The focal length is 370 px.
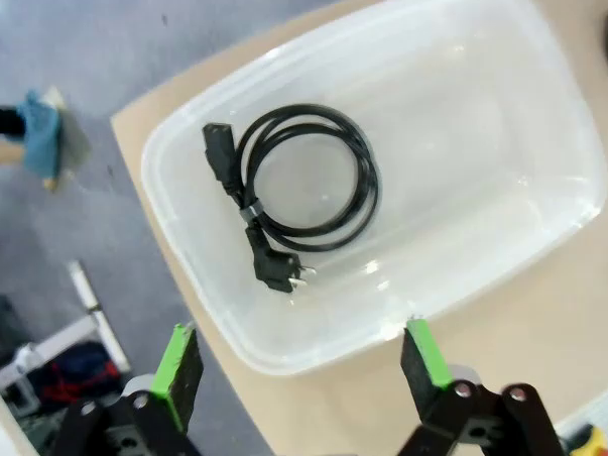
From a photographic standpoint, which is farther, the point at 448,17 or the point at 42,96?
the point at 42,96

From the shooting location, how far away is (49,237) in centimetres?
132.8

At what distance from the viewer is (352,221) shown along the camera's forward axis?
0.351 meters

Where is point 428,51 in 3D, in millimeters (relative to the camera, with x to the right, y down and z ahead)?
(117, -166, 305)

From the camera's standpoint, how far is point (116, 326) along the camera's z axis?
134.4 cm

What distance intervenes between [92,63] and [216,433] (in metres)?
1.647

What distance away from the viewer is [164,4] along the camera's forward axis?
1183 mm

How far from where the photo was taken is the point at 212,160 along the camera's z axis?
0.274m

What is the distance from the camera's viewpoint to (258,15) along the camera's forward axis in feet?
3.820

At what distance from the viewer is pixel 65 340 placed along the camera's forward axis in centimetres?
109.0

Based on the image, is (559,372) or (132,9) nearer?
(559,372)

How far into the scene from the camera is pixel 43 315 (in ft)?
4.509

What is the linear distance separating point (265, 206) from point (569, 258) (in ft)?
1.153

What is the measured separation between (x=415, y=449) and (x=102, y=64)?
1603 millimetres

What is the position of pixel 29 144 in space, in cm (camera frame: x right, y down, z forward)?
(-104.7, -32.6, 109.7)

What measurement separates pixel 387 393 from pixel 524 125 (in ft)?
1.051

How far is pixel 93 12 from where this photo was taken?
120.4cm

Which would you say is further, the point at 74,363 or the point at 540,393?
the point at 74,363

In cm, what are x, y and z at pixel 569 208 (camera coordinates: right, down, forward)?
(21.8, -1.8, 24.5)

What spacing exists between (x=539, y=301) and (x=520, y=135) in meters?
0.191

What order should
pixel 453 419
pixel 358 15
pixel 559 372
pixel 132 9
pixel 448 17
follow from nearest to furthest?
pixel 453 419 < pixel 358 15 < pixel 448 17 < pixel 559 372 < pixel 132 9

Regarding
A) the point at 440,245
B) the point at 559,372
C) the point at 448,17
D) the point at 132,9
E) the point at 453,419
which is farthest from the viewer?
the point at 132,9

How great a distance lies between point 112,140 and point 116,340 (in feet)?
2.662
